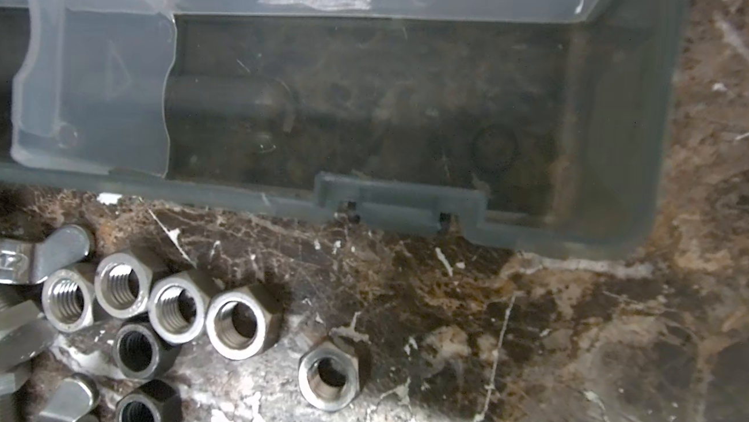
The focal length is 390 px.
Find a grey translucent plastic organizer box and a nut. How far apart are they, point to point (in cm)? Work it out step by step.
Grey translucent plastic organizer box: at (406, 64), depth ≈ 13.4 cm
Nut: at (244, 312), depth ≈ 15.0 cm
Offset across the image ≈ 10.2 cm
Depth offset = 15.0 - 13.4 = 1.6 cm
Distance = √(offset across the image² + depth offset²) = √(10.2² + 1.6²) = 10.3 cm
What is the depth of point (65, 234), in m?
0.158
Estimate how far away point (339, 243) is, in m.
0.142
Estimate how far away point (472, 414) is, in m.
0.136
